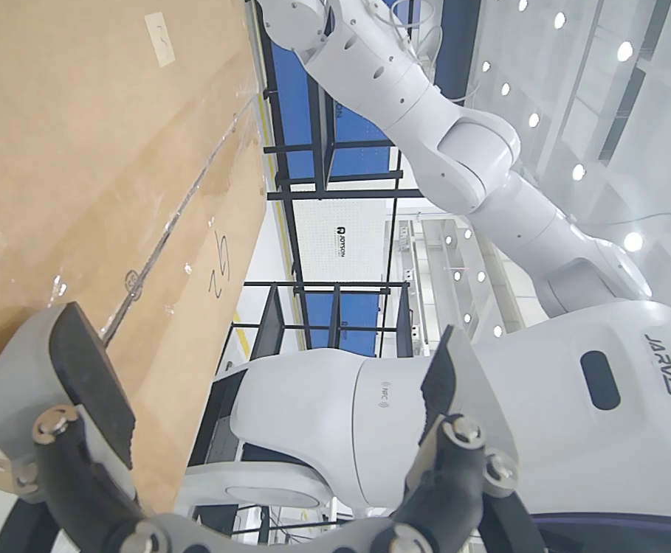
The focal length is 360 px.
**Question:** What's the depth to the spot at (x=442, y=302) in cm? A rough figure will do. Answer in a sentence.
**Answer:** Looking through the camera, the spot at (x=442, y=302) is about 464 cm away.

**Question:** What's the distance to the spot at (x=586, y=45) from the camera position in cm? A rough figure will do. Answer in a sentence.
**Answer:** In this image, the depth of the spot at (x=586, y=45) is roughly 420 cm.

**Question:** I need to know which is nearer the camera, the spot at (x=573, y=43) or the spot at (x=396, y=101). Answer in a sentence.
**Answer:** Of the spot at (x=573, y=43) and the spot at (x=396, y=101), the shallower in depth is the spot at (x=396, y=101).

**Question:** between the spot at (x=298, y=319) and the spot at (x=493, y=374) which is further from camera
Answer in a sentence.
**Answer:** Of the spot at (x=298, y=319) and the spot at (x=493, y=374), the more distant from the viewpoint is the spot at (x=298, y=319).

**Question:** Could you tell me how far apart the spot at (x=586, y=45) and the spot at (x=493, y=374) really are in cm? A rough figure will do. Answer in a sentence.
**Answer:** Measured in 3D, the distance from the spot at (x=586, y=45) to the spot at (x=493, y=374) is 517 cm.

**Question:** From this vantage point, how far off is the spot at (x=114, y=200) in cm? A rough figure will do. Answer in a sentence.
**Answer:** The camera is separated from the spot at (x=114, y=200) by 12 cm.

